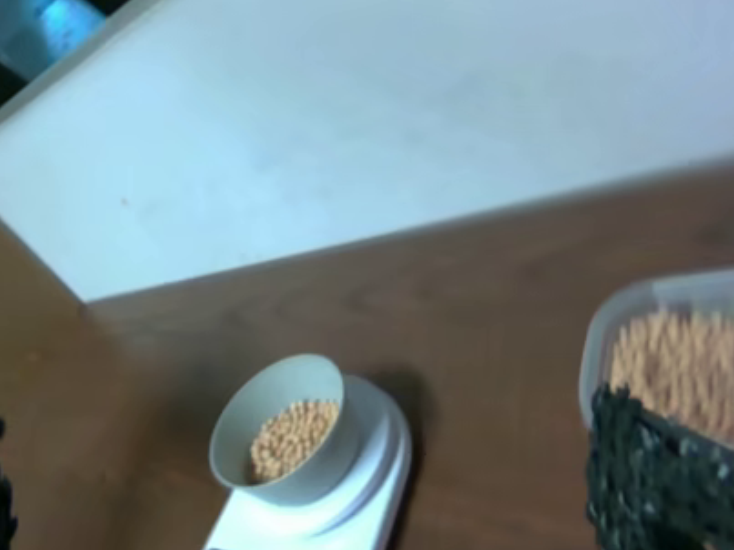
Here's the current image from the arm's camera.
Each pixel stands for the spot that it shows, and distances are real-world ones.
how far apart the point at (99, 135) and the point at (390, 261)
No need to be exact. Tell me briefly.
Answer:
I'd say 45 cm.
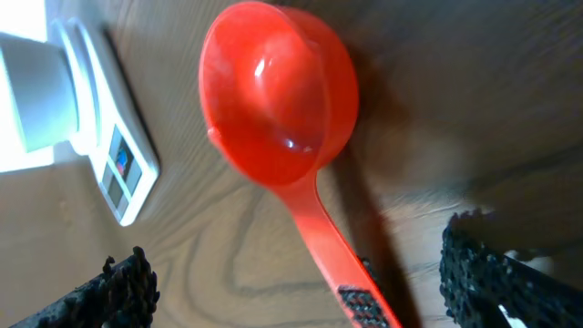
how far apart the point at (327, 209) and the point at (434, 193)
No need to be exact. Tell me briefly.
Answer:
I'd say 5 cm.
